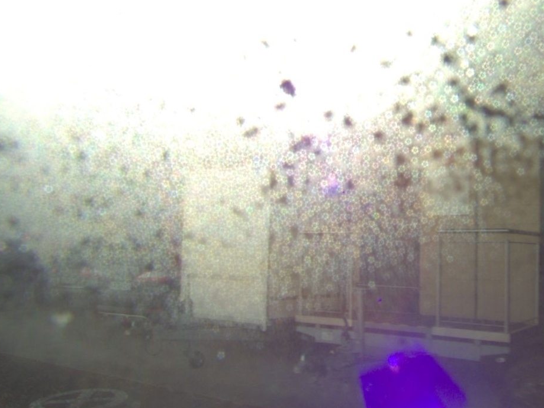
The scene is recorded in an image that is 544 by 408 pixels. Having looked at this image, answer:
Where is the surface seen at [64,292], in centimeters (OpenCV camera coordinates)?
(-396, 168, 1196)

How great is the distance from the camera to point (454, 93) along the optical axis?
6137 millimetres

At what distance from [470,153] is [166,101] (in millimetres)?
10838

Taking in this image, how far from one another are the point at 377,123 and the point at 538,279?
107 inches

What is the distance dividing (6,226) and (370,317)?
1007 centimetres

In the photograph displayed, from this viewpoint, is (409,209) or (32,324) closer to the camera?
(409,209)

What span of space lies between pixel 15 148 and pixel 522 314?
21980 mm

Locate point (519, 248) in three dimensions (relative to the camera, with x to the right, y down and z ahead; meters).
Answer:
(2.60, 0.44, 5.79)

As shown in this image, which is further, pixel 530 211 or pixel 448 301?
pixel 448 301

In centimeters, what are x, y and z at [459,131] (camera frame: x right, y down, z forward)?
(214, -80, 644)

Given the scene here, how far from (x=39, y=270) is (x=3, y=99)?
16.0 ft

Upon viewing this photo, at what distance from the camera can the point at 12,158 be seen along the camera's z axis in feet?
85.7

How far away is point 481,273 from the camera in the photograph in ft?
20.1

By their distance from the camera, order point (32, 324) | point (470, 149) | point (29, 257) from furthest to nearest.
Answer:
point (29, 257) > point (32, 324) > point (470, 149)

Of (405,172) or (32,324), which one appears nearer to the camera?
(405,172)

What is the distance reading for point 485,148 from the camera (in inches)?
244

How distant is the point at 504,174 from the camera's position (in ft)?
19.8

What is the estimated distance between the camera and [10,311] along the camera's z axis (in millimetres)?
13065

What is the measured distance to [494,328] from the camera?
5353mm

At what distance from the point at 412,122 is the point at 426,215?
110 centimetres

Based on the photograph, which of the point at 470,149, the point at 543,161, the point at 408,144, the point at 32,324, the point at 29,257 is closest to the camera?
the point at 543,161

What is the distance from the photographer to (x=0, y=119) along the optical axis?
19575mm

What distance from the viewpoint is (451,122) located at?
21.4ft
